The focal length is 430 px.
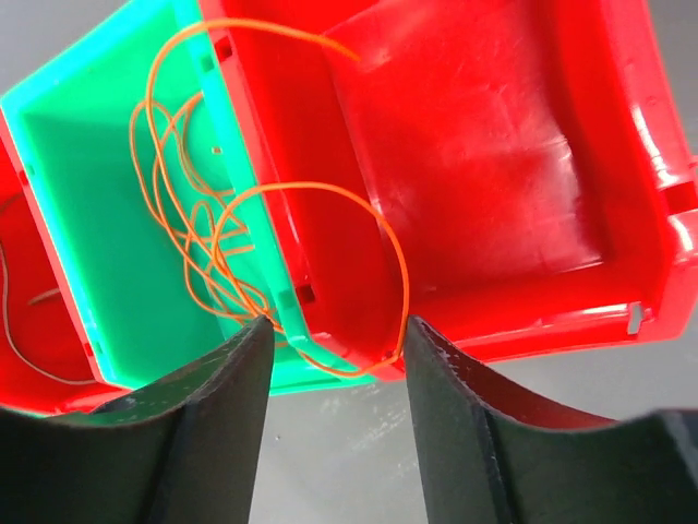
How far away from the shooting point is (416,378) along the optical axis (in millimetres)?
123

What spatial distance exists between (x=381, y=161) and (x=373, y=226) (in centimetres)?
3.2

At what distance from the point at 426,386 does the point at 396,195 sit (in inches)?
4.81

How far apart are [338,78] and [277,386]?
15.7 centimetres

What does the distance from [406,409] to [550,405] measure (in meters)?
0.17

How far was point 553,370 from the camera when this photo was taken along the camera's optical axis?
0.20 m

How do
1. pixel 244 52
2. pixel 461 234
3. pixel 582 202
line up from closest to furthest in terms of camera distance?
pixel 244 52
pixel 582 202
pixel 461 234

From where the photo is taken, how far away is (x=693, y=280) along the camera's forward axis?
0.382 feet

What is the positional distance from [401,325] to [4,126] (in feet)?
0.68

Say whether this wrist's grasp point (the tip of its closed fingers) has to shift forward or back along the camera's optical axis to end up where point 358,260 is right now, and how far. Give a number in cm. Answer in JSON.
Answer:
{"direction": "forward", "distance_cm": 3.7}

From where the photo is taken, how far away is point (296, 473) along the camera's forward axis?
0.915 feet

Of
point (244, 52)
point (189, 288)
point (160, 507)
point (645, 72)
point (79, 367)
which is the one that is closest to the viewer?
point (160, 507)

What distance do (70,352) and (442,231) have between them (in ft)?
0.90

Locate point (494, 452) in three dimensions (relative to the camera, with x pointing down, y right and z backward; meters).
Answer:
(0.027, 0.021, -0.061)

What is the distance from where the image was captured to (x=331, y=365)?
0.560 ft

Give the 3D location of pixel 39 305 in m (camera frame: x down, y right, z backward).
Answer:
(0.027, -0.212, -0.290)

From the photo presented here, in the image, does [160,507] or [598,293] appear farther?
[598,293]

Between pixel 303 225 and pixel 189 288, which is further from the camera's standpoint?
pixel 189 288

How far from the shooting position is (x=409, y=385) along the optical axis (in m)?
0.13

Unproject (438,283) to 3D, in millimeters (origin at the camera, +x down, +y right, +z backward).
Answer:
(9, 44, -211)

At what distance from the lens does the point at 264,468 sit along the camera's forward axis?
289 millimetres

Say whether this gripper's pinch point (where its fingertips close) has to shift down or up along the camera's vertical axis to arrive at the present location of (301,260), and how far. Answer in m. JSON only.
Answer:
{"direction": "up", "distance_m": 0.022}

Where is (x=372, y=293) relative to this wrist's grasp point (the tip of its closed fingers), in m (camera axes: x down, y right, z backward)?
(-0.008, 0.014, -0.042)

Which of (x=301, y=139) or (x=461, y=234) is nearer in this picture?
(x=301, y=139)

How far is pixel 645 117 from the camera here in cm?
10.8

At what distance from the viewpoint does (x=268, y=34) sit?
0.16 metres

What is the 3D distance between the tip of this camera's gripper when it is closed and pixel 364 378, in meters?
0.06
